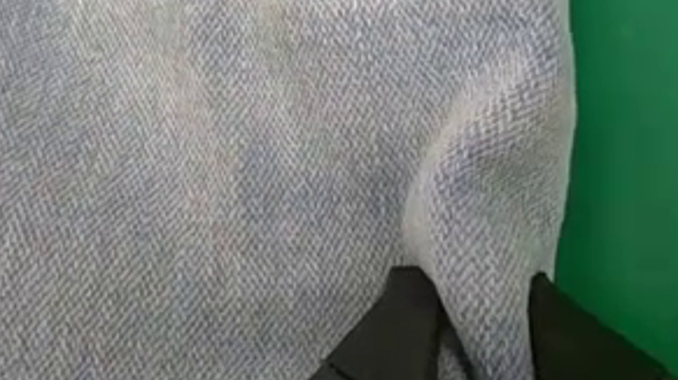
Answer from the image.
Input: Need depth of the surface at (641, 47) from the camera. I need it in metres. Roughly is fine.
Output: 0.12 m
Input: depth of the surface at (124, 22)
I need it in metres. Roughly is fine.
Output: 0.14 m
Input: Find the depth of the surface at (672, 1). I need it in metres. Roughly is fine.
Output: 0.12 m
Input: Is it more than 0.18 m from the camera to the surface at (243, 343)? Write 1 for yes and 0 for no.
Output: 0
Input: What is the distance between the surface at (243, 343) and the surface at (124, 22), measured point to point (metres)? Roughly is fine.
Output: 0.06 m
